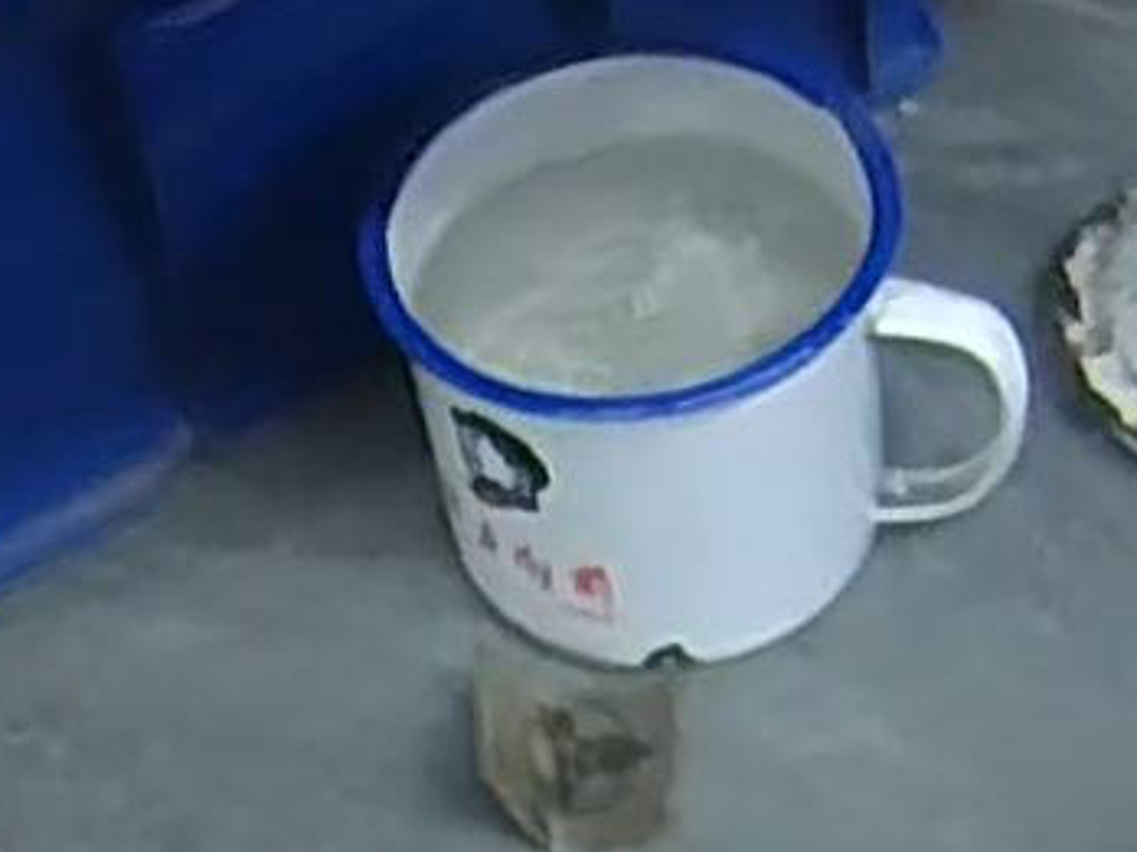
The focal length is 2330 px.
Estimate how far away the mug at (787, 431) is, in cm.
49.8
